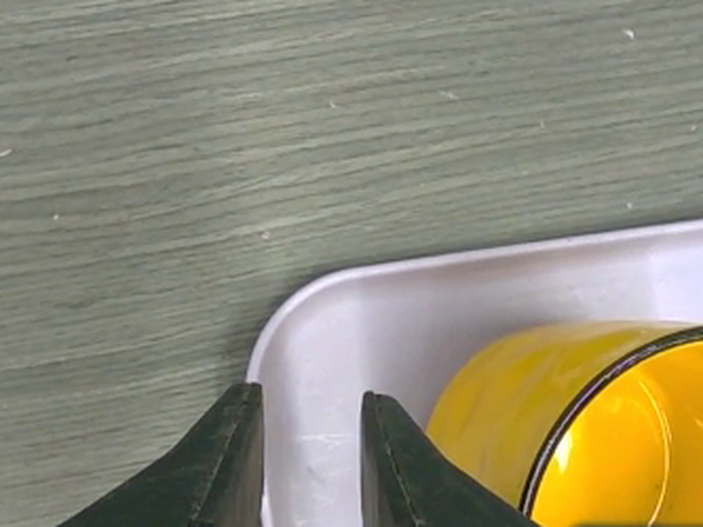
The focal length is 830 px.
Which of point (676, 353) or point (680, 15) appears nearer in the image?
point (676, 353)

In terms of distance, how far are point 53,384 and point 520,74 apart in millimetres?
163

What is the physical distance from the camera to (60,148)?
0.226 meters

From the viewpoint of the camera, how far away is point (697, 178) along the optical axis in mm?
263

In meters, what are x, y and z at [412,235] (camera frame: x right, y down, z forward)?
(0.018, -0.008, 0.245)

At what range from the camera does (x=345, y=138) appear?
0.242 meters

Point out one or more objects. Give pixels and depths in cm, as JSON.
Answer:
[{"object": "yellow cup", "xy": [699, 437], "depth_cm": 22.9}]

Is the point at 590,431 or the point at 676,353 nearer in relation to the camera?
the point at 676,353

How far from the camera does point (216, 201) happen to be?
0.768 ft

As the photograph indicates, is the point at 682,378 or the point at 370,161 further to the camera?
the point at 370,161

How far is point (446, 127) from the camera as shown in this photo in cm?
24.8

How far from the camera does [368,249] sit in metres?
0.242

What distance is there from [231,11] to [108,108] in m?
0.044

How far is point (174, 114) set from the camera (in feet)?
0.764

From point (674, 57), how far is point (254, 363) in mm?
161

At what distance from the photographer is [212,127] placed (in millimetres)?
235

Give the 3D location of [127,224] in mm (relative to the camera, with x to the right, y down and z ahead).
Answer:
(-62, -11, 229)

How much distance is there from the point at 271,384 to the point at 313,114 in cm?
7.8
